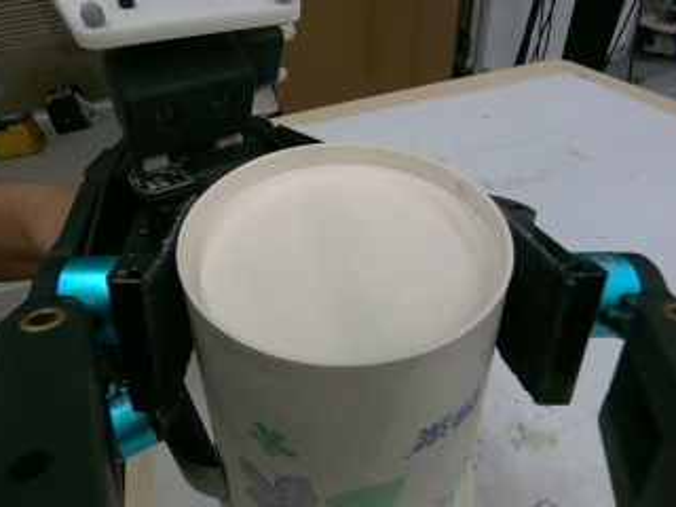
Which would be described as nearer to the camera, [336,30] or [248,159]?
[248,159]

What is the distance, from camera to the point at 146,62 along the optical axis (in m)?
0.14

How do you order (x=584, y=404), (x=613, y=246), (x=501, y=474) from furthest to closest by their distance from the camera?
1. (x=613, y=246)
2. (x=584, y=404)
3. (x=501, y=474)

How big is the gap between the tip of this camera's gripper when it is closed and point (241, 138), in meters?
0.08

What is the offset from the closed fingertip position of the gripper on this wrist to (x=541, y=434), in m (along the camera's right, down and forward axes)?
(0.096, 0.078, 0.110)

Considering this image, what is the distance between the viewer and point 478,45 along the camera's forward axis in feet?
6.16

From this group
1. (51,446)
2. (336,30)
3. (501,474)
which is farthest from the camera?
(336,30)

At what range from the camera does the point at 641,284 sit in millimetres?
79

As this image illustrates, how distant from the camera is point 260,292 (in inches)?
2.82

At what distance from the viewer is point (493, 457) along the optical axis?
0.705 feet

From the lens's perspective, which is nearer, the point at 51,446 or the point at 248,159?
the point at 51,446

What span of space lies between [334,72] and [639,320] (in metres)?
1.88

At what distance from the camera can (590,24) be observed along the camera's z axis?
1225mm

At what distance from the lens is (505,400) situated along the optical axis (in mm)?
237

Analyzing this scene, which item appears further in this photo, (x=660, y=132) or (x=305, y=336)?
(x=660, y=132)

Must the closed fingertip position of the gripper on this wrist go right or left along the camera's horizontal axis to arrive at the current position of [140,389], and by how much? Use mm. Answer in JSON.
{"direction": "left", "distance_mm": 35}

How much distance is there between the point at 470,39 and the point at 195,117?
6.589 ft

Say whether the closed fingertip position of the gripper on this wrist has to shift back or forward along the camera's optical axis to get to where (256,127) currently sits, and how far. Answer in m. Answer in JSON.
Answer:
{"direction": "forward", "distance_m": 0.062}

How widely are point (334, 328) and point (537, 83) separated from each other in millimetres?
584

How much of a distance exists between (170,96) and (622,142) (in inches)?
16.94

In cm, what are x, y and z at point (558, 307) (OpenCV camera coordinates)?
(3.5, 0.9, 7.7)

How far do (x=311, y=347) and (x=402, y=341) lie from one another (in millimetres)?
13

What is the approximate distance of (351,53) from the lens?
1.78 m

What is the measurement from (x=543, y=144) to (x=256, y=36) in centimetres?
36.1

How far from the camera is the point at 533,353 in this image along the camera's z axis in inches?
3.29

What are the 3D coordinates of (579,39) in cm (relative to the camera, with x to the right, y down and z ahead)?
(63.3, -56.6, 125.8)

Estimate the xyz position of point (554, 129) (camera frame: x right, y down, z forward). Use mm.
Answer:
(208, -120, 461)
